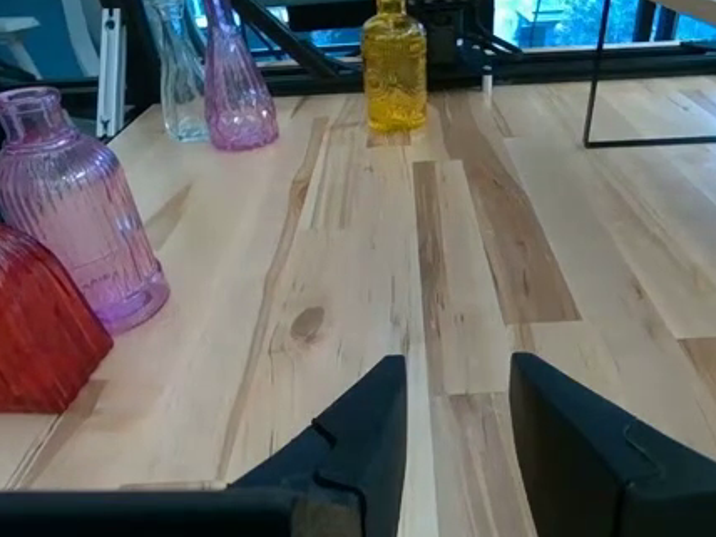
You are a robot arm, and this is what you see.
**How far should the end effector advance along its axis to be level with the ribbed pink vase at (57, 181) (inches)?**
6.7 in

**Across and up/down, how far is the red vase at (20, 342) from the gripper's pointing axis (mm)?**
188 mm left; 55 mm down

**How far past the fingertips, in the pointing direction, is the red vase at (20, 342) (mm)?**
126 mm

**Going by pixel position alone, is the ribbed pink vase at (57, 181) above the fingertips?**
yes

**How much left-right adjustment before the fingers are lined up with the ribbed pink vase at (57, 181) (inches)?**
7.2 in left

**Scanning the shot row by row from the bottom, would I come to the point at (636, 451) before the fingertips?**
yes

